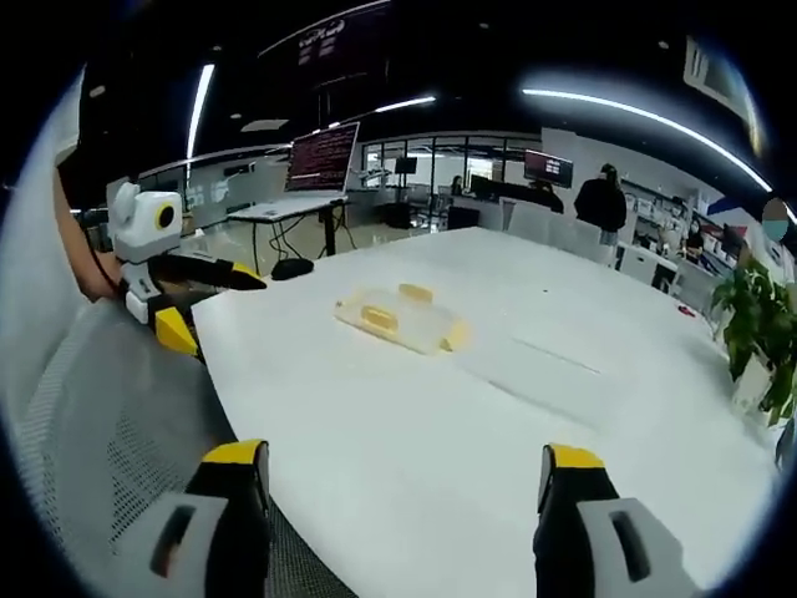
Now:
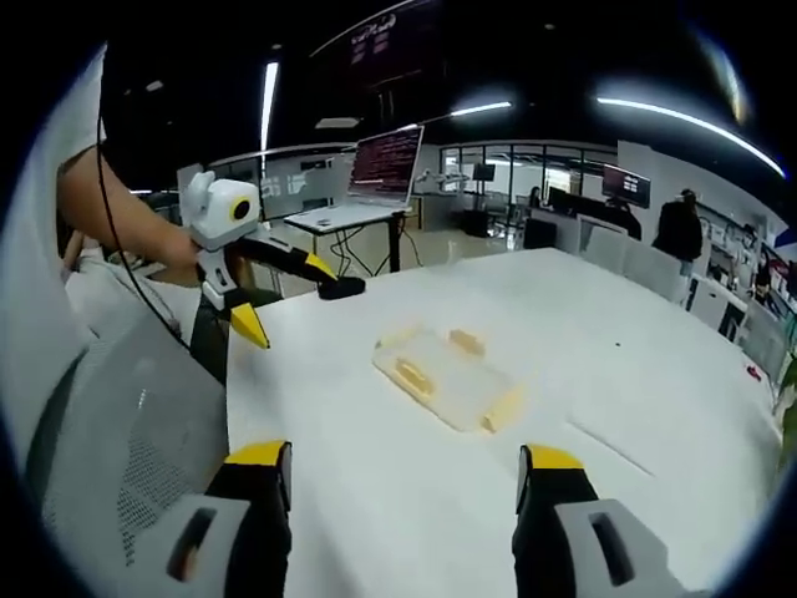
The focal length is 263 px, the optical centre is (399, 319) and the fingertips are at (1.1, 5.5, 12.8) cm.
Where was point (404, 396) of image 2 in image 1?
[368, 337]
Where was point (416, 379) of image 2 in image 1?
[381, 318]
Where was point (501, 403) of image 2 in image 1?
[454, 332]
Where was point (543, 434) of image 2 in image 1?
[495, 350]
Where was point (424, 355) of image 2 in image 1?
[380, 307]
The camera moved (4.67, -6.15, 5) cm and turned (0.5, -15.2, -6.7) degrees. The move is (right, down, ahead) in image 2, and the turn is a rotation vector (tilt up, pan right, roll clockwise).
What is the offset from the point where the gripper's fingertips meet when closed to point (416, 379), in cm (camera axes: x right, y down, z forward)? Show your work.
Match in image 1: (381, 318)
Lens distortion: small
Corrected for the turn = (381, 318) rotated by (-0.5, 15.2, 6.7) degrees = (451, 322)
Parallax in y = 322 - 379 = -57 px
Pixels from centre = 322 - 319 = 3 px
Depth = (focal length * move down - pixels from centre * move ahead) / parallax = (263 * (-6.15) - 3 * 5) / (-57) = (-1617.45 - 15) / (-57) = -1632.45 / (-57) = 28.6 cm
Right of the camera = (x - centre x) * depth / focal length = (416 - 399) * 28.6 / 263 = 1.8 cm
Down from the camera = (y - centre y) * depth / focal length = (379 - 319) * 28.6 / 263 = 6.5 cm
Offset = (right, down, depth) - fingertips = (1.8, 6.5, 28.6) - (1.1, 5.5, 12.8) = (0.7, 1.0, 15.8) cm
Would closing now pinch that exact spot? no
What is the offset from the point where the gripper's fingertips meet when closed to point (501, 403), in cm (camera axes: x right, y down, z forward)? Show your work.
Match in image 1: (454, 332)
Lens distortion: too large to triangulate
Depth ~ 27.3 cm
Right of the camera ~ 11.5 cm
Down from the camera ~ 9.7 cm
Offset = (right, down, depth) - fingertips = (11.5, 9.7, 27.3) - (1.1, 5.5, 12.8) = (10.4, 4.2, 14.5) cm
Would closing now pinch that exact spot? no
